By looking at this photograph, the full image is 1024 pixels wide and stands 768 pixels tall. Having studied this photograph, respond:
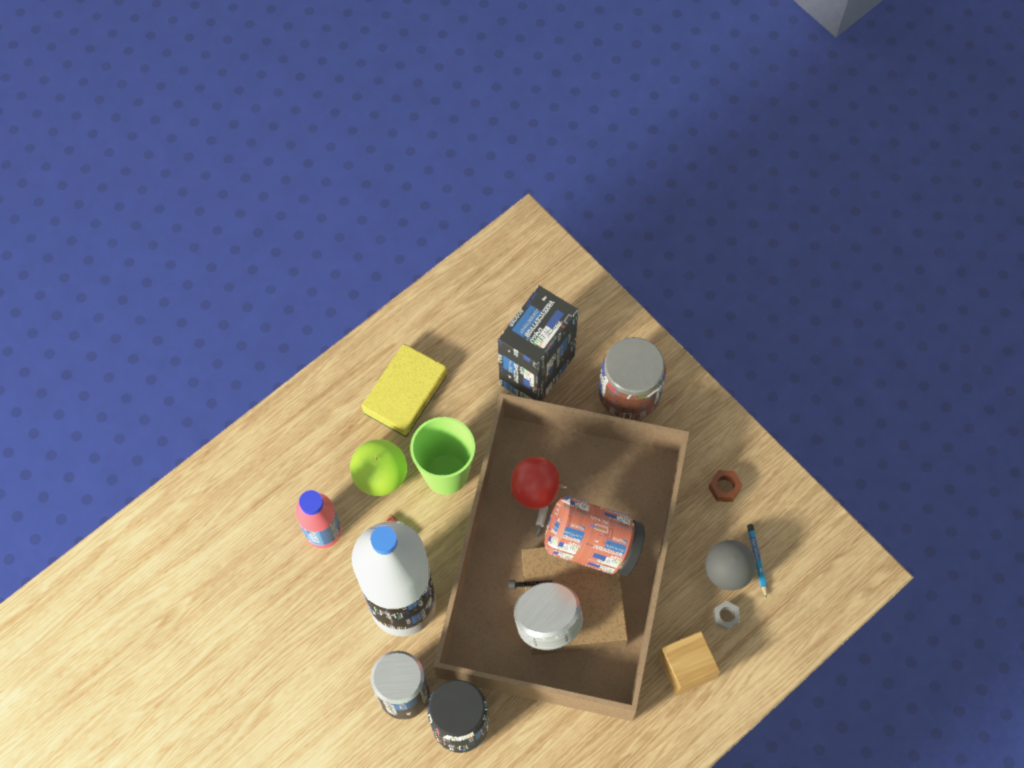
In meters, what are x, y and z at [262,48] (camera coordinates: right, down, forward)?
(-0.533, -0.717, 3.237)

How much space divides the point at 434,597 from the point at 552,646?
0.574 ft

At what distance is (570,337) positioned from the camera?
2056 mm

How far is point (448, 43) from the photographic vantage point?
323.8cm

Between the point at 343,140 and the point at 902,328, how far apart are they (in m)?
1.200

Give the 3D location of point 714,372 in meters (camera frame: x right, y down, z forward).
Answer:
(0.394, -0.022, 2.949)

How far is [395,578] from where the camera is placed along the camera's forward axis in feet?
5.815

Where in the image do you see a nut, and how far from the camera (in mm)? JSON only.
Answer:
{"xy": [726, 607], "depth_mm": 2001}

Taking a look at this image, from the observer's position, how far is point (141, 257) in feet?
10.014

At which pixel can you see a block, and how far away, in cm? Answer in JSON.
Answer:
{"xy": [688, 663], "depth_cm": 193.0}

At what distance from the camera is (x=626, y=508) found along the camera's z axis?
2063mm

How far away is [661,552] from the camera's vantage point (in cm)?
196.5

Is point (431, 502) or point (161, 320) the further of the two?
point (161, 320)

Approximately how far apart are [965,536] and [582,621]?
45.94 inches

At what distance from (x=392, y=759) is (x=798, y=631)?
0.557m

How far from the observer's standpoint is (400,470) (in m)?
2.032

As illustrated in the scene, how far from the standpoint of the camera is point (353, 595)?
2.024m

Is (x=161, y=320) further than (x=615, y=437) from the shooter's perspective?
Yes

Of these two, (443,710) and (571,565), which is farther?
(571,565)
